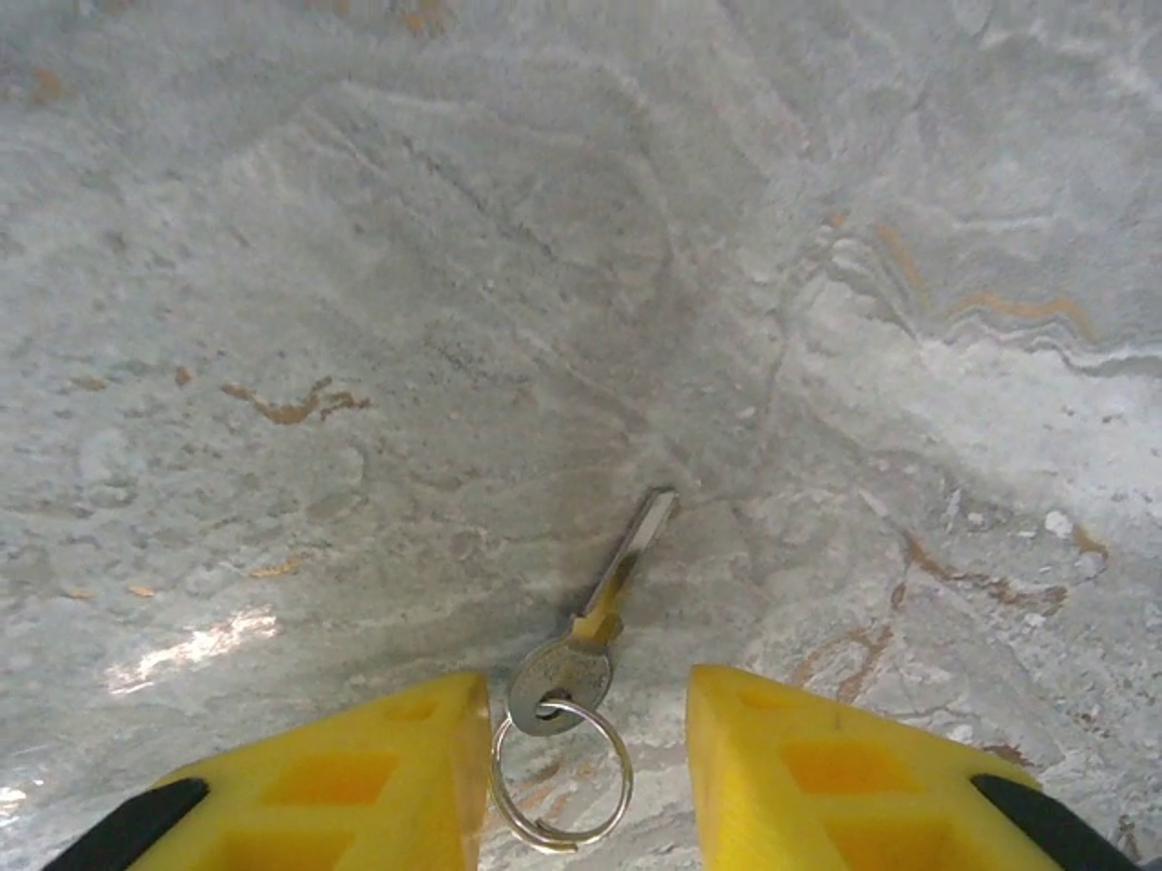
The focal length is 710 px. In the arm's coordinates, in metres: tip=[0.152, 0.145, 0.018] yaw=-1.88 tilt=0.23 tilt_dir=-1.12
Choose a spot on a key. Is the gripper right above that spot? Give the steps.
Key: pixel (571, 666)
Where the gripper would land: (583, 674)
Error right in the image ~ -0.003 m
Error up in the image ~ 0.001 m
Image right, in the arm's axes = (cos(yaw), sin(yaw)) = (cos(-1.88), sin(-1.88)) = (-0.304, -0.953)
Image up, in the arm's axes = (-sin(yaw), cos(yaw)) = (0.953, -0.304)
Move = error right * image right + error up * image up = -0.003 * (-0.304, -0.953) + 0.001 * (0.953, -0.304) = (0.002, 0.003) m
New position = tip + move = (0.152, 0.145) + (0.002, 0.003) = (0.154, 0.148) m
Length of the move = sqrt(0.002**2 + 0.003**2) = 0.004 m
Lined up (within 0.02 m)? 0.004 < 0.02, so yes
